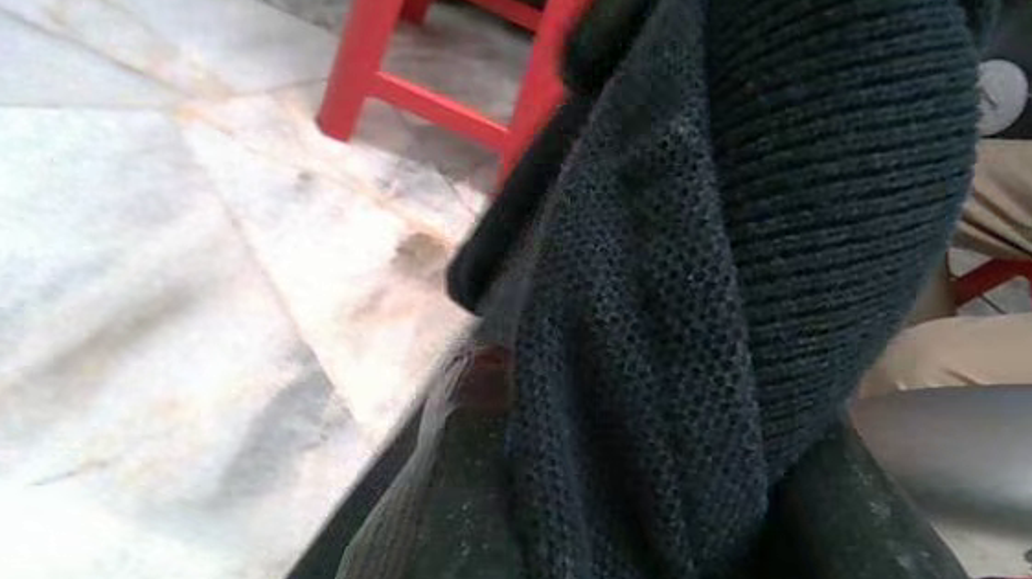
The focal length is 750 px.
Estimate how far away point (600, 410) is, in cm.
6.0
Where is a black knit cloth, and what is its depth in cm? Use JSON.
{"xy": [760, 188], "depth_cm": 6.0}
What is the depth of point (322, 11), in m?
1.171
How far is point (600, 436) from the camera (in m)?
0.060
